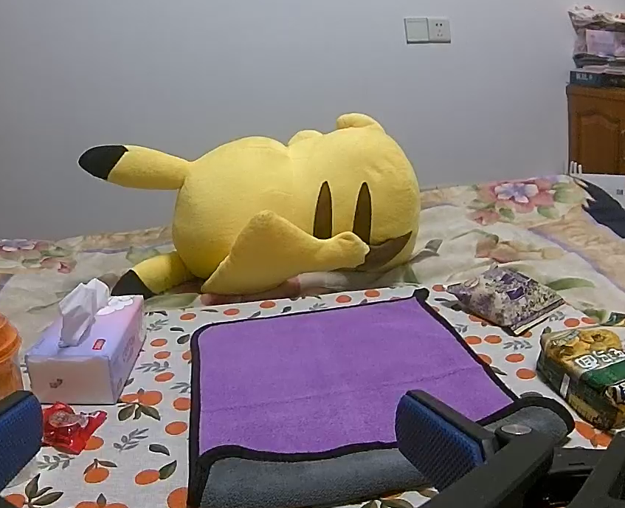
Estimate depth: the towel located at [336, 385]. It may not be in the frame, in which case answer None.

~0.524 m

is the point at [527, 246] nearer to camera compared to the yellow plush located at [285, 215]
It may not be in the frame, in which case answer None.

nope

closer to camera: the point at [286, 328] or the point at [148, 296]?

the point at [286, 328]

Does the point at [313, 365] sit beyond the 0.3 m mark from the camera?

yep

